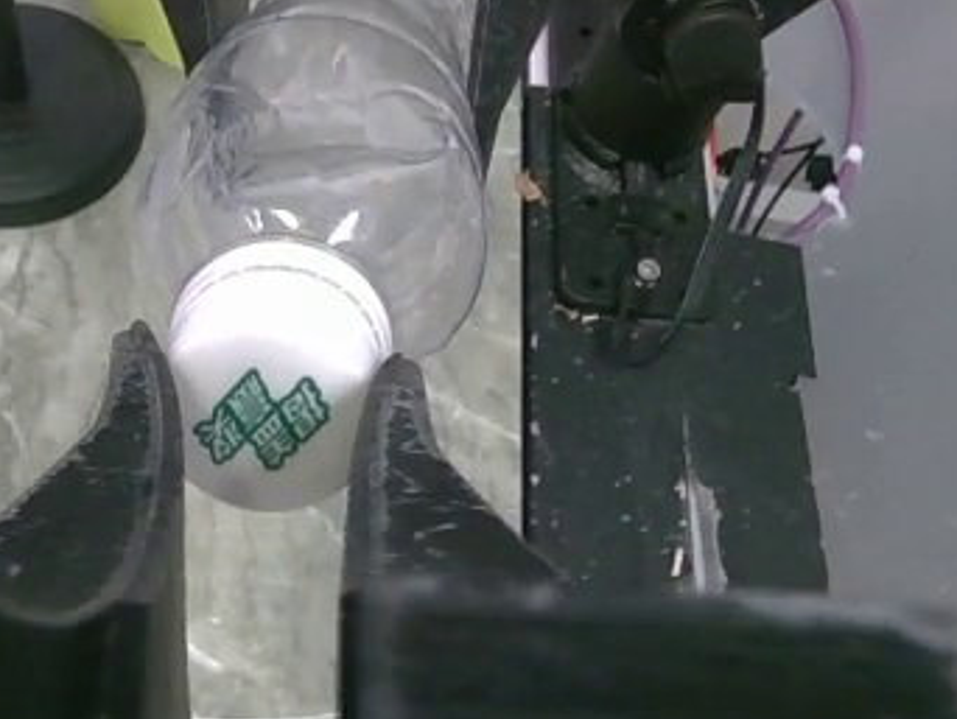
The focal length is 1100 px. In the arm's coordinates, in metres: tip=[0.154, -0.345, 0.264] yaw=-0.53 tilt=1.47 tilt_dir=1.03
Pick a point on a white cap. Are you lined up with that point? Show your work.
White cap: pixel (281, 325)
Going straight down, the gripper lands at: (299, 377)
Gap right in the picture ~ -0.003 m
Gap up in the picture ~ -0.001 m
Picture right, in the arm's axes = (cos(yaw), sin(yaw)) = (cos(-0.53), sin(-0.53)) = (0.863, -0.506)
Picture up, in the arm's axes = (-sin(yaw), cos(yaw)) = (0.506, 0.863)
Move = gap right * picture right + gap up * picture up = -0.003 * (0.863, -0.506) + (-0.001) * (0.506, 0.863) = (-0.003, 0.001) m
New position = tip + move = (0.154, -0.345) + (-0.003, 0.001) = (0.151, -0.344) m
Distance to move = sqrt((-0.003)**2 + 0.001**2) = 0.003 m
Lined up (within 0.02 m)? 0.003 < 0.02, so yes
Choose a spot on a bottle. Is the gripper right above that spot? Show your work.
Bottle: pixel (312, 197)
Going straight down, the gripper lands at: (299, 377)
Gap right in the picture ~ 0.001 m
Gap up in the picture ~ 0.028 m
Picture right, in the arm's axes = (cos(yaw), sin(yaw)) = (cos(-0.53), sin(-0.53)) = (0.863, -0.506)
Picture up, in the arm's axes = (-sin(yaw), cos(yaw)) = (0.506, 0.863)
Move = gap right * picture right + gap up * picture up = 0.001 * (0.863, -0.506) + 0.028 * (0.506, 0.863) = (0.015, 0.024) m
New position = tip + move = (0.154, -0.345) + (0.015, 0.024) = (0.169, -0.321) m
Distance to move = sqrt(0.015**2 + 0.024**2) = 0.028 m
Lined up (within 0.02 m)? 0.028 >= 0.02, so no
